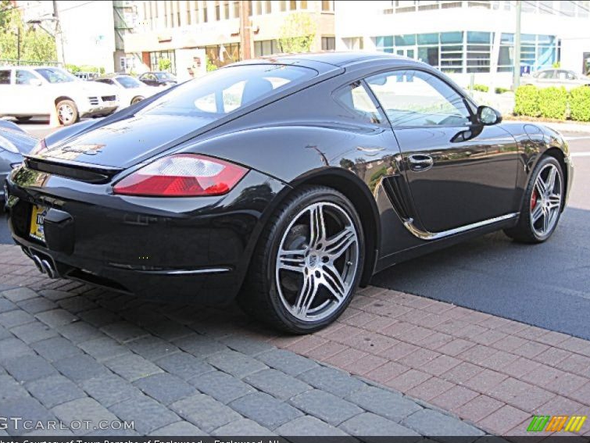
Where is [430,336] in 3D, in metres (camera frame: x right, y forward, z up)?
(0.72, 3.59, -0.60)

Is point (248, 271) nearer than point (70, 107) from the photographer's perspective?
Yes

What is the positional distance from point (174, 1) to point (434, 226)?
61439 millimetres

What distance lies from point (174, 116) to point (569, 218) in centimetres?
422

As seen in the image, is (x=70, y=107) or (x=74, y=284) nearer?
(x=74, y=284)

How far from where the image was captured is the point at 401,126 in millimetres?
4258

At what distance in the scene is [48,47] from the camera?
190 ft

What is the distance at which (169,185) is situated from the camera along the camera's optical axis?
3.22m

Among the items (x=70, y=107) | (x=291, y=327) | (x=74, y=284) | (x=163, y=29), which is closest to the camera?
(x=291, y=327)

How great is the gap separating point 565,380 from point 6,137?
20.0 ft

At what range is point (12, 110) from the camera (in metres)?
21.6

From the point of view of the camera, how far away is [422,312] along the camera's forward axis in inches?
156

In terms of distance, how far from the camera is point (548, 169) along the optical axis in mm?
5446

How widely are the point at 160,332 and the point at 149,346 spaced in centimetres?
19

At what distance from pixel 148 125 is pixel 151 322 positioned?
1104mm

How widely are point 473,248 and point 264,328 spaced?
2324mm

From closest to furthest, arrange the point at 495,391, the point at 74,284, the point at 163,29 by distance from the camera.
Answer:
the point at 495,391 < the point at 74,284 < the point at 163,29

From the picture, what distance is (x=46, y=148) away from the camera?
3973 millimetres

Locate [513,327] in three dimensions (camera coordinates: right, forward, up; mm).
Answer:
(1185, 3698, -576)

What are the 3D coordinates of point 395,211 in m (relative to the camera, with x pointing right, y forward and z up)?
(0.60, 4.07, 0.06)

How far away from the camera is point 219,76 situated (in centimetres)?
455

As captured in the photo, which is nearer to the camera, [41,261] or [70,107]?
[41,261]

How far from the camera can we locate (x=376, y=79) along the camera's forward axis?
4.30m
